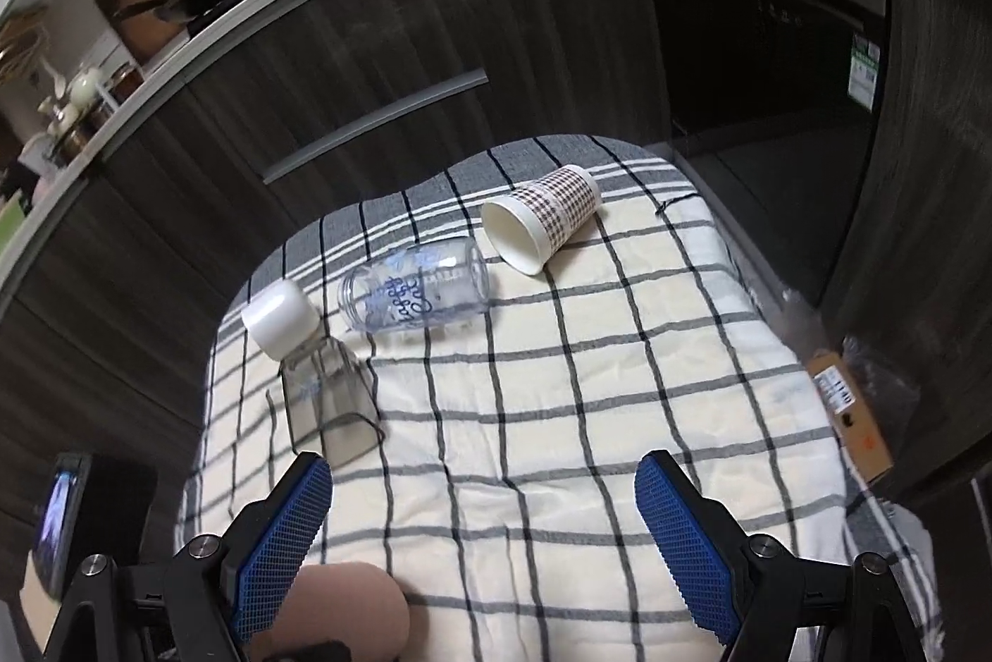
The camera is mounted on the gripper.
Looking through the camera, the white cup at <278, 317> is about 15.6 inches away.
Width-wise, the paper cup at <529, 222> comes in at 2.3 inches.
The real-world distance between the white cup at <278, 317> and the cardboard box at <850, 413> is approximately 26.8 inches.
